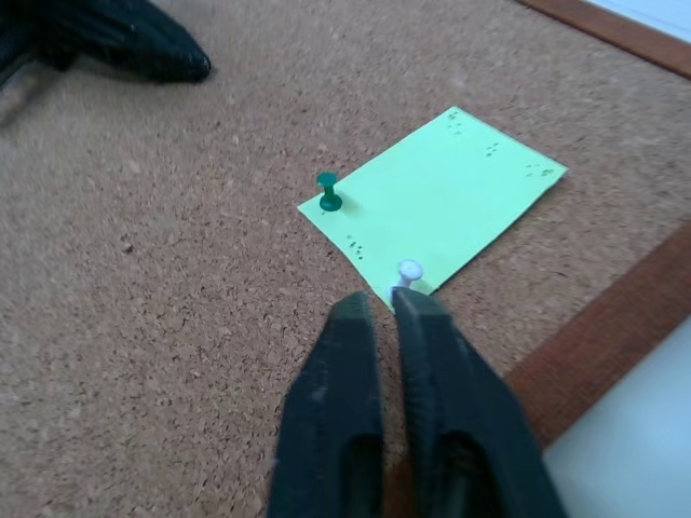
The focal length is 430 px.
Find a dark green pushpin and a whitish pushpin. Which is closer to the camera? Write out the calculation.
Dark green pushpin: pixel (329, 202), depth ≈ 14.5 cm
Whitish pushpin: pixel (411, 272), depth ≈ 12.1 cm
Comparison: 12.1 < 14.5
Answer: whitish pushpin
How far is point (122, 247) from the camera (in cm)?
14.5
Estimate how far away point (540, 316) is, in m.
0.117
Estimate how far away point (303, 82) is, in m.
0.184
